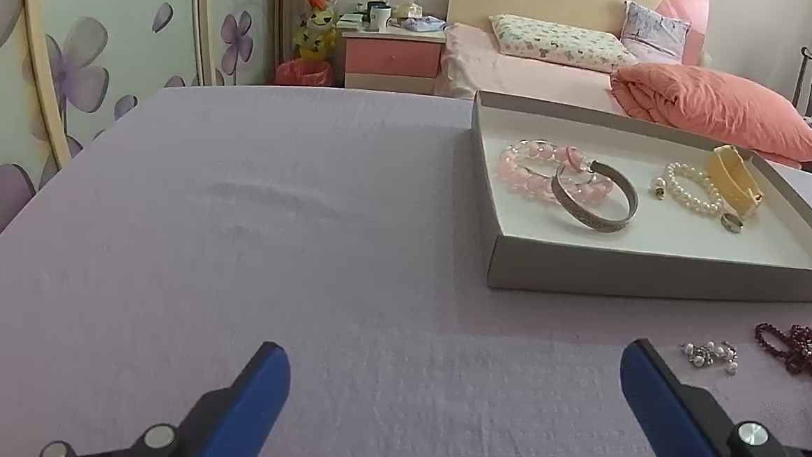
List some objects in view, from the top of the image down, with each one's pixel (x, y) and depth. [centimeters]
1. floral pillow: [651, 36]; 192.6 cm
2. floral pillow: [522, 37]; 168.2 cm
3. pink nightstand: [397, 59]; 182.4 cm
4. pink beaded bracelet: [586, 186]; 30.0 cm
5. ring: [586, 217]; 27.3 cm

